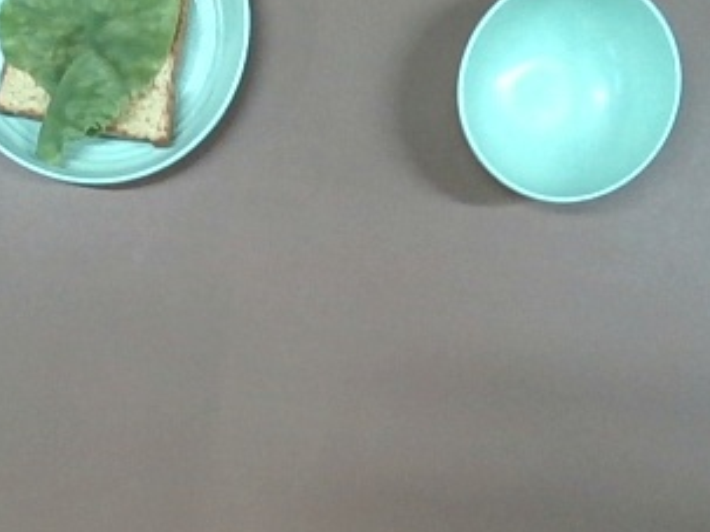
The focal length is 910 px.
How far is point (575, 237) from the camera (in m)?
0.618
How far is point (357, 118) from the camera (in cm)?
60.5
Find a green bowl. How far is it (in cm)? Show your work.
Location: (568, 80)
Opposite edges: (471, 37), (666, 134)
Apparent span = √((666 - 471)² + (134 - 37)²) = 218 px
True span ≈ 13.4 cm
Distance from the camera = focal length × true span / apparent span = 910 × 13.4 / 218 = 55.9 cm
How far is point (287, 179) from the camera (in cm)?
61.3
